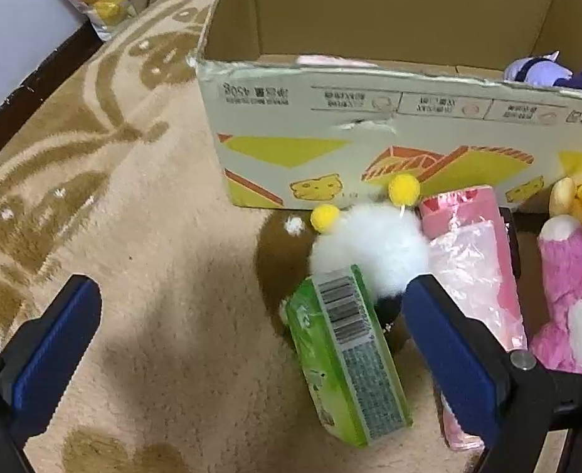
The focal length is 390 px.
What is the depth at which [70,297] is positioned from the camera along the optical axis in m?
0.089

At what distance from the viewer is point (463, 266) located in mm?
175

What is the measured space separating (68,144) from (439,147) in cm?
27.9

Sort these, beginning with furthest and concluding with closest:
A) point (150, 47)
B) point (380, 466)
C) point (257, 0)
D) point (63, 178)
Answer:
point (150, 47) → point (63, 178) → point (257, 0) → point (380, 466)

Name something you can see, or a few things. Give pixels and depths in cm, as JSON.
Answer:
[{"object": "open cardboard box", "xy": [384, 132], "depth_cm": 15.8}, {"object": "pink packet", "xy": [478, 263], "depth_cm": 17.5}, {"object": "white pom-pom plush", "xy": [369, 248], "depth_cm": 17.3}, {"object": "green packet", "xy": [350, 354], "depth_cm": 14.5}]

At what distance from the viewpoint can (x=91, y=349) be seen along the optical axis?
19.1 centimetres

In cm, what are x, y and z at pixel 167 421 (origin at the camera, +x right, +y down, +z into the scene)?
(-6.0, 9.8, 17.6)

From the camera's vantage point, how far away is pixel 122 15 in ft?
2.853

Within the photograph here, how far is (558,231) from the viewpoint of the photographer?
0.148 meters

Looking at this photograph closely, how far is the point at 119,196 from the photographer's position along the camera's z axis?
22.7 cm

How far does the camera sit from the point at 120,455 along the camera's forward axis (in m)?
0.165

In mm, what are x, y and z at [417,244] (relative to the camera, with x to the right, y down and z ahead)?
(59, 5, 175)

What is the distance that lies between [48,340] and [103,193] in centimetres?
18.2

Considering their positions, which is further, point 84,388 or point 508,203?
point 508,203

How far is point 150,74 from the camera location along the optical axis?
0.311 meters

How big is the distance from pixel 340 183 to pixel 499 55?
20.1cm

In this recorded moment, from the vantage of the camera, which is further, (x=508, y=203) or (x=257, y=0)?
(x=257, y=0)

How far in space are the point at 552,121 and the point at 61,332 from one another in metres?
0.200
